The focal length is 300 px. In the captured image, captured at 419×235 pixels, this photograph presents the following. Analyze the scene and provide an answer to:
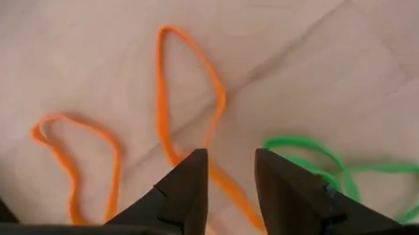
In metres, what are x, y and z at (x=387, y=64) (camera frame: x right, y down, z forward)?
(0.078, -0.023, 0.134)

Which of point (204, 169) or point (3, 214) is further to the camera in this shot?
point (3, 214)

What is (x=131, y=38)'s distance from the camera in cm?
14.3

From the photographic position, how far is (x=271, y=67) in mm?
139

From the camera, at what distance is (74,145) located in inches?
6.10

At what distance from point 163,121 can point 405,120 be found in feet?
0.364

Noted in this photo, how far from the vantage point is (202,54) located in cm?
14.1

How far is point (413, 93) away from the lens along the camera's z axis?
135 mm

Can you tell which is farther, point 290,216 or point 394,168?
point 394,168

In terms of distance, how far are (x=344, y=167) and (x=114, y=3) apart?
132 millimetres

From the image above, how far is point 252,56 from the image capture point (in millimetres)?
139

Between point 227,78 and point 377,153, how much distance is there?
7.7 centimetres

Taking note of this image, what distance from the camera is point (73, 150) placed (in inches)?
6.12

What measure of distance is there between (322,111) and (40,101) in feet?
0.455

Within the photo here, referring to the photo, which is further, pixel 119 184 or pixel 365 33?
pixel 119 184

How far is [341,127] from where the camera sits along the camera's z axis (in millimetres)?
140

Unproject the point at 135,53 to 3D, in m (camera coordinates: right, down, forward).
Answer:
(-0.035, -0.031, 0.144)

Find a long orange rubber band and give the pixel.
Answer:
[183, 84]
